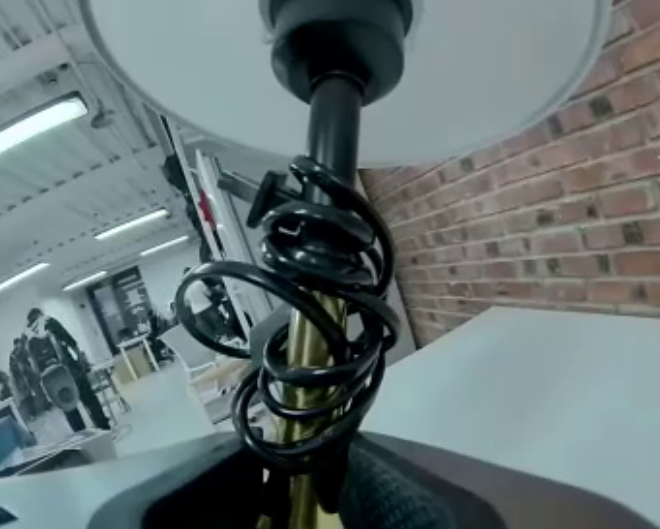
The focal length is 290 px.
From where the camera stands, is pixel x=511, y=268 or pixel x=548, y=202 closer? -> The closer one is pixel x=548, y=202.
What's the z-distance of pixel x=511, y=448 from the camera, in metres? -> Depth: 0.326 meters.
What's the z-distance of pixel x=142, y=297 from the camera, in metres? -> The depth is 3.523 meters.
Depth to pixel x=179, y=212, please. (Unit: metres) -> Maybe 3.602 meters.
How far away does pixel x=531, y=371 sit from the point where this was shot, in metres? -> About 0.467 meters.
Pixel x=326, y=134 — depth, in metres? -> I'd say 0.081 meters.
